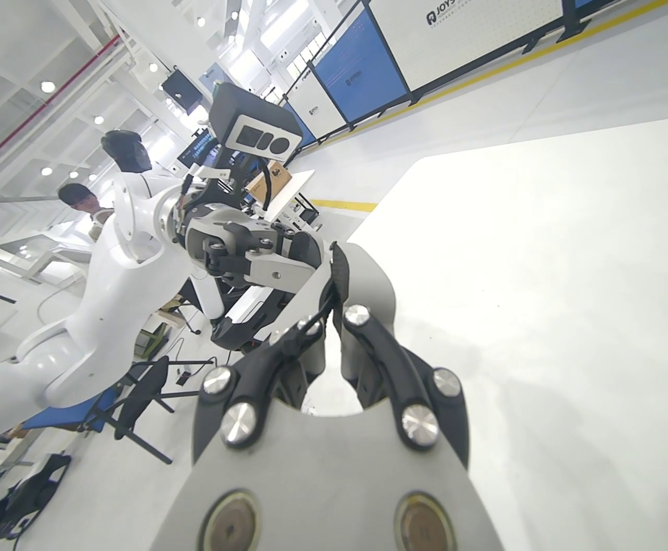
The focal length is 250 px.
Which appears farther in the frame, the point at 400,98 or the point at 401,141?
the point at 400,98

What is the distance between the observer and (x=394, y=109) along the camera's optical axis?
2.988 m

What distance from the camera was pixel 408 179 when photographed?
0.607 meters

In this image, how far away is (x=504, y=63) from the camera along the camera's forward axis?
1898 mm

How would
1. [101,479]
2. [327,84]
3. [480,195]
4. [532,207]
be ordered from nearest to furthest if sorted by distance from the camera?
[532,207], [480,195], [101,479], [327,84]

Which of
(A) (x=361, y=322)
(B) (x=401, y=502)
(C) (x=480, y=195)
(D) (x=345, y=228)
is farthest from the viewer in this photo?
(D) (x=345, y=228)

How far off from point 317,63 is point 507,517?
164.15 inches

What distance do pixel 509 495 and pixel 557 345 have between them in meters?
0.139

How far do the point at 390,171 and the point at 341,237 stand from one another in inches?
30.05

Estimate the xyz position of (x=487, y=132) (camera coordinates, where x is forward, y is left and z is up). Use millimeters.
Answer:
(1562, -988, 858)

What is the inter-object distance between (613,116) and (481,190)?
50.13 inches

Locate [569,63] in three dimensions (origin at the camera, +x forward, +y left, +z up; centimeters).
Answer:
(141.2, -138.6, 119.0)

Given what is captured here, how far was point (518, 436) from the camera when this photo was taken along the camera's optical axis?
0.211m

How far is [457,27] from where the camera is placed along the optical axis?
76.64 inches

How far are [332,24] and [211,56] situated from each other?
6.888 ft

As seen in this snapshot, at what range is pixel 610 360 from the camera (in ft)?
0.670

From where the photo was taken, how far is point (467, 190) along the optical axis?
1.466 feet

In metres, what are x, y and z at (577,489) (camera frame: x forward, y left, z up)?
(0.175, -0.179, -0.171)

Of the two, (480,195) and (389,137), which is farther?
(389,137)

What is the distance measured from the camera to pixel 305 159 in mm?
4566

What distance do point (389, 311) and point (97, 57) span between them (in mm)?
6321

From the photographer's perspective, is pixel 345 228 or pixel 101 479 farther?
pixel 101 479

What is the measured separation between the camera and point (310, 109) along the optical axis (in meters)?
3.971
